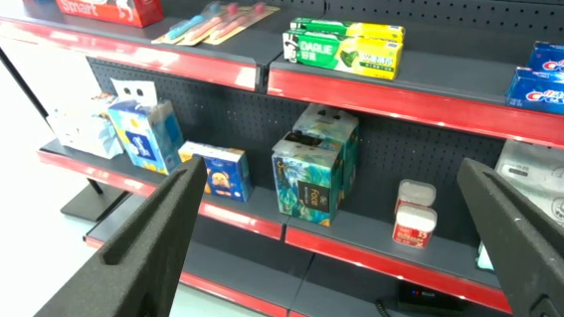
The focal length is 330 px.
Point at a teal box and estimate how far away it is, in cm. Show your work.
Location: (145, 123)
Opposite edges: (138, 102), (161, 172)
Span in the image = sqrt((161 - 138)**2 + (172 - 102)**2) = 74 px
Real span ~ 18.2 cm
Depth = focal length * real span / span in the image = 330 * 18.2 / 74 = 81.2 cm
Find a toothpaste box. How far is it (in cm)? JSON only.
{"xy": [556, 92], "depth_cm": 39.9}
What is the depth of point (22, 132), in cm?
165.4
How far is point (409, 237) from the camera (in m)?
0.705
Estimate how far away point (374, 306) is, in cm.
96.6
